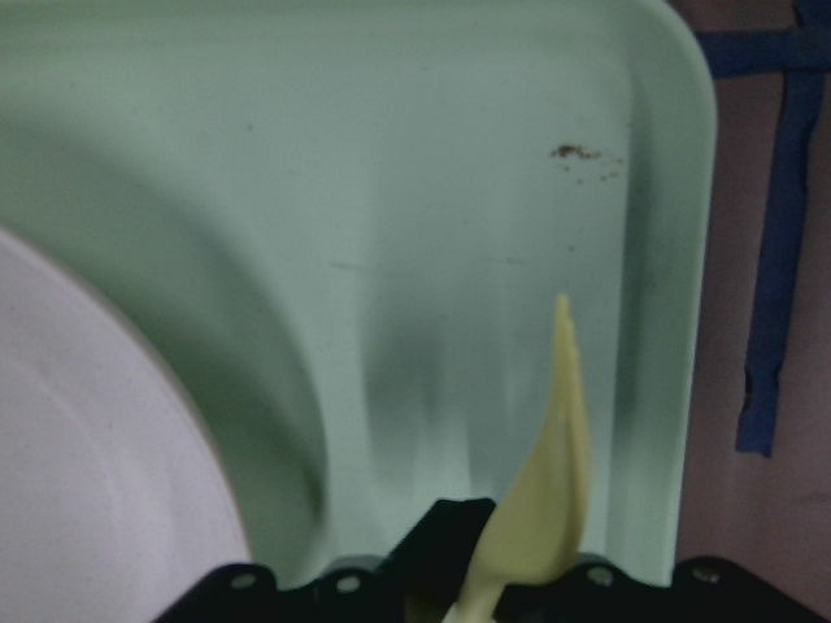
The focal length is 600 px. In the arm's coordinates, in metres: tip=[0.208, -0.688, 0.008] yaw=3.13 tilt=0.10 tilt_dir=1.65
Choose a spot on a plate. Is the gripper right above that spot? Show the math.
Plate: pixel (120, 513)
Spot straight below the gripper: (461, 515)
Gap right in the image ≈ -0.092 m
Gap up in the image ≈ 0.006 m
Image right, in the arm's axes = (cos(yaw), sin(yaw)) = (cos(3.13), sin(3.13)) = (-1.000, 0.012)
Image up, in the arm's axes = (-sin(yaw), cos(yaw)) = (-0.012, -1.000)
Move = gap right * image right + gap up * image up = -0.092 * (-1.000, 0.012) + 0.006 * (-0.012, -1.000) = (0.092, -0.007) m
New position = tip + move = (0.208, -0.688) + (0.092, -0.007) = (0.300, -0.695) m
Distance to move = sqrt(0.092^2 + (-0.007)^2) = 0.092 m
Lined up (within 0.02 m)? 0.092 >= 0.02, so no
